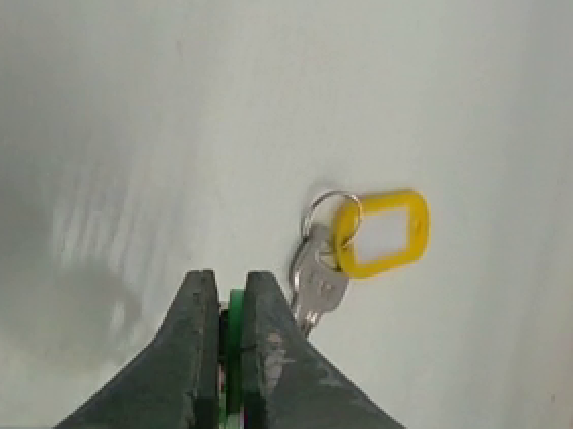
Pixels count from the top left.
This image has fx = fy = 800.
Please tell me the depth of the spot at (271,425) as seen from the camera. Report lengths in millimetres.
79 mm
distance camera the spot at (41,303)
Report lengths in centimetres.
15.7 cm
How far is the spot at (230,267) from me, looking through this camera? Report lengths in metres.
0.196 m
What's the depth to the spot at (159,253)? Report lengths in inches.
7.0 in
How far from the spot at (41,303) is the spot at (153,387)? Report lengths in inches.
2.9 in
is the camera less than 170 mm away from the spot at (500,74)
no
